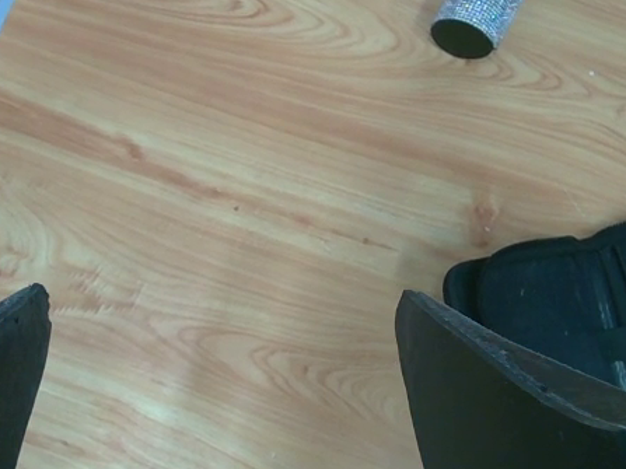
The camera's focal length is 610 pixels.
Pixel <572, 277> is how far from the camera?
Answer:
Somewhere near 34.9 centimetres.
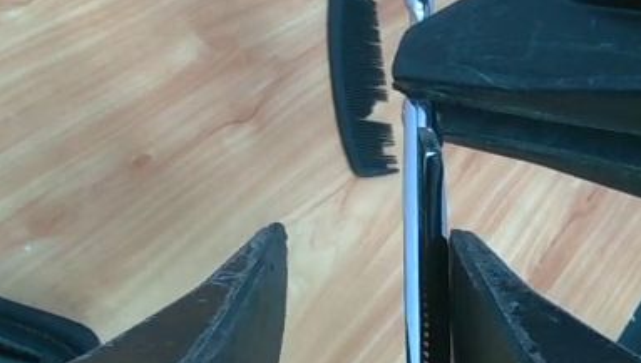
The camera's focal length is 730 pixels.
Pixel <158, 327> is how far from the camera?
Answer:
Somewhere near 9.6 centimetres.
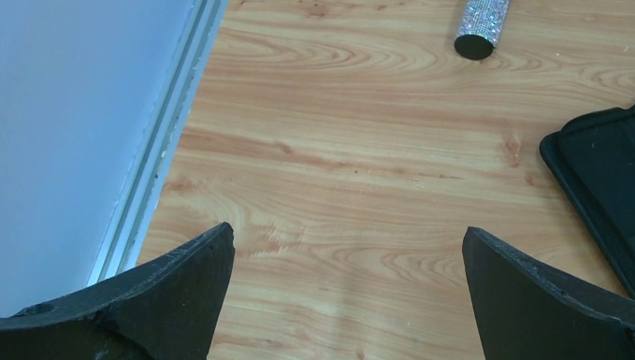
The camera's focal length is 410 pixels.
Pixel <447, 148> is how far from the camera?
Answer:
Somewhere near 36.6 centimetres.
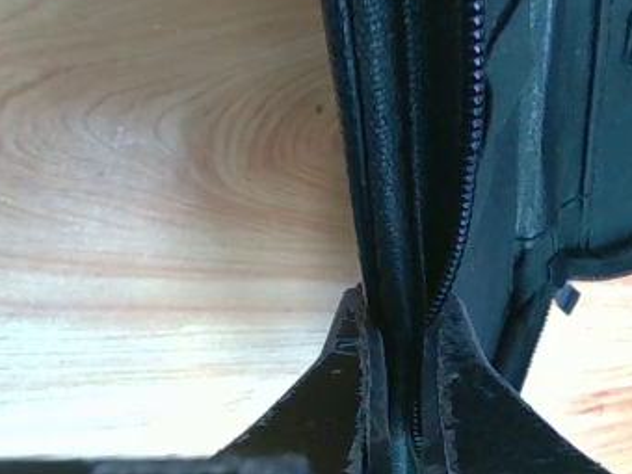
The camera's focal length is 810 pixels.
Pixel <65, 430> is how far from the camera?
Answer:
Somewhere near 20.1 centimetres.
